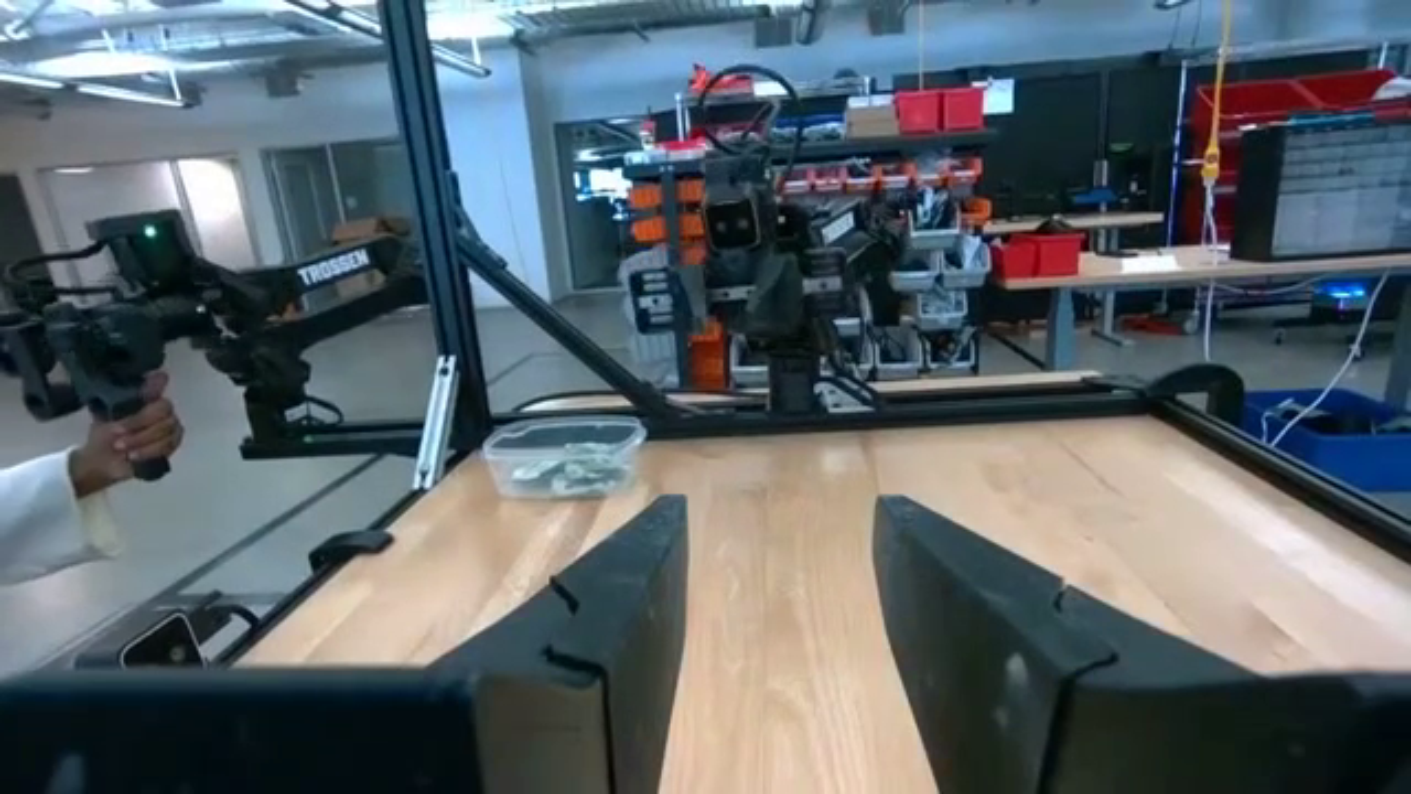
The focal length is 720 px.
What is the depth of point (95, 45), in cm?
451.0
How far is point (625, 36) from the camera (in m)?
4.652
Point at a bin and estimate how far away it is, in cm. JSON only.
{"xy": [563, 455], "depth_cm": 64.6}
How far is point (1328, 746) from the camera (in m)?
0.037
